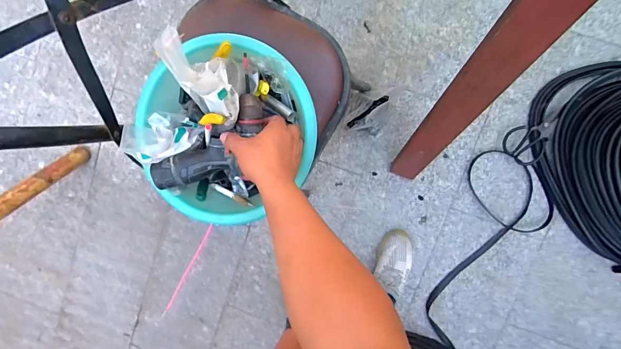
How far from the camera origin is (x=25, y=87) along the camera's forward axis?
1.256 m

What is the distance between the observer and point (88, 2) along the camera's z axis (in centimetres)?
54.3

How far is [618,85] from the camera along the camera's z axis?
103.0cm

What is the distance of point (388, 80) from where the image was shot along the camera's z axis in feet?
3.668

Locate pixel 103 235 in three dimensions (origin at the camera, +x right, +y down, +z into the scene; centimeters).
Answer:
(-73.8, 21.7, 126.5)

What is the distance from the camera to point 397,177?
3.731ft

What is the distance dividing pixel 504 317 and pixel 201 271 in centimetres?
102.2

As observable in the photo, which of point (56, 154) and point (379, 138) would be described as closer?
point (379, 138)

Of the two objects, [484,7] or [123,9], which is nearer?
[484,7]

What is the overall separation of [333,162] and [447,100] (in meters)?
0.489

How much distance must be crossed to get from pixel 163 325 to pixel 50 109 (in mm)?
852

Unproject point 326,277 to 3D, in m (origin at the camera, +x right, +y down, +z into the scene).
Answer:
(0.016, 0.108, 0.373)

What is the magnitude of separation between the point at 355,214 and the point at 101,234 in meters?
0.900

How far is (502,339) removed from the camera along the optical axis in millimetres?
1171

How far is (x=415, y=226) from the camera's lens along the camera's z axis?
3.780ft

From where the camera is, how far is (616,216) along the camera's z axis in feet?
3.347

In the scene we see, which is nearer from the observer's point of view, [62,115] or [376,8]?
[376,8]

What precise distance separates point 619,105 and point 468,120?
626mm

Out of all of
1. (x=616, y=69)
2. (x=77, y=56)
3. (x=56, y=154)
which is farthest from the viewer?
(x=56, y=154)

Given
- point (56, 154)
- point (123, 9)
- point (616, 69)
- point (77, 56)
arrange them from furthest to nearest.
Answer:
1. point (56, 154)
2. point (123, 9)
3. point (616, 69)
4. point (77, 56)

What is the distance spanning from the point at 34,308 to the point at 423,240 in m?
1.434

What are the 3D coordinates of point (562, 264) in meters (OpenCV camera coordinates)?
(0.798, 0.285, 1.127)

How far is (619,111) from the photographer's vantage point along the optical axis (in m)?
1.022
